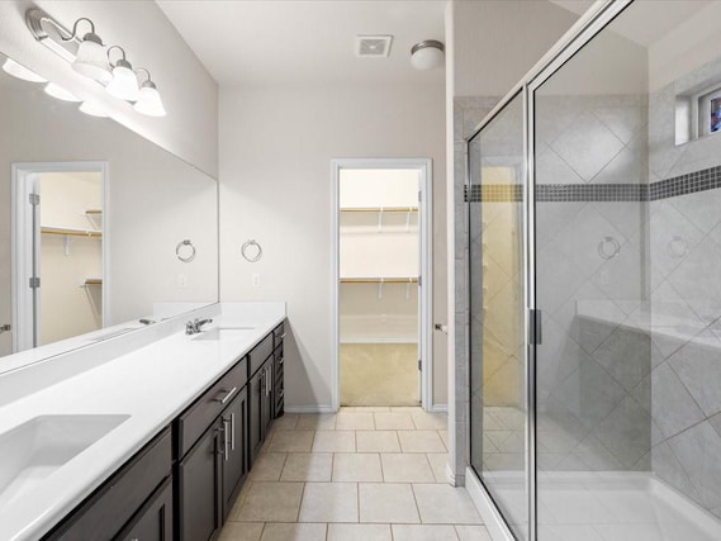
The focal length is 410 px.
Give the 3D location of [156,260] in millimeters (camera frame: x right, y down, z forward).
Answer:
(-1228, -61, 2437)

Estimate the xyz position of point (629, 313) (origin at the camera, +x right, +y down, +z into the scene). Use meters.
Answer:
(0.82, 0.13, 1.29)

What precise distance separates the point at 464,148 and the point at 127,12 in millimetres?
1885

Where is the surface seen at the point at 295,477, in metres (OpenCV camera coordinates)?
(-0.38, 1.21, 2.41)

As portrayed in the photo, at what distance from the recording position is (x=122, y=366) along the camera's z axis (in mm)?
1813

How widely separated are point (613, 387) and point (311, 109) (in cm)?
293

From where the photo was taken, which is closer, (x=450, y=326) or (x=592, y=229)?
(x=592, y=229)

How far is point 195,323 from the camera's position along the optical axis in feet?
8.69

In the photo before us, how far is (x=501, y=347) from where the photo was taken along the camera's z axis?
192 cm

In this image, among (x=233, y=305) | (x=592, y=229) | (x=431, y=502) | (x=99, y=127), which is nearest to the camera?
(x=592, y=229)

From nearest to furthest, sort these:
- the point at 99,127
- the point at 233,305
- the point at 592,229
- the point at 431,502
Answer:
the point at 592,229, the point at 99,127, the point at 431,502, the point at 233,305

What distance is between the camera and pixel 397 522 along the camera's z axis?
6.63 feet

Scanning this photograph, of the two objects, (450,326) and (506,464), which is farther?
(450,326)

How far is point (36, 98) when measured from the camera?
57.9 inches

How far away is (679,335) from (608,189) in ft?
1.55

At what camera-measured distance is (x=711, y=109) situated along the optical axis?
114 centimetres

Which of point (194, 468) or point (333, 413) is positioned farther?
point (333, 413)

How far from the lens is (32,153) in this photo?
1.45m

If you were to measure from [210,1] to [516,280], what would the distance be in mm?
2259

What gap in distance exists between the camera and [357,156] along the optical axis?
11.2ft

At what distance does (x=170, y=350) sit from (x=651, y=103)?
225cm

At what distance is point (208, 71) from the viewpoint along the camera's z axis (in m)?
3.12

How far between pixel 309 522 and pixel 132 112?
2.26 meters
